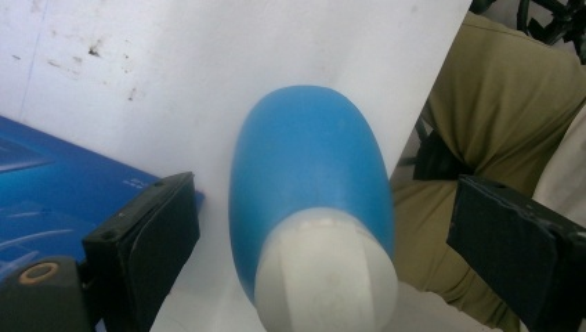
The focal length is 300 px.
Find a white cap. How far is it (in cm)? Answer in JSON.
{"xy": [326, 287], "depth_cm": 5.9}
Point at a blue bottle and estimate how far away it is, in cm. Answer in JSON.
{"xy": [311, 234], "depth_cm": 6.7}
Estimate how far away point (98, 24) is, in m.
0.23
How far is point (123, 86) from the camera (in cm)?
23.4
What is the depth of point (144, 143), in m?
0.24
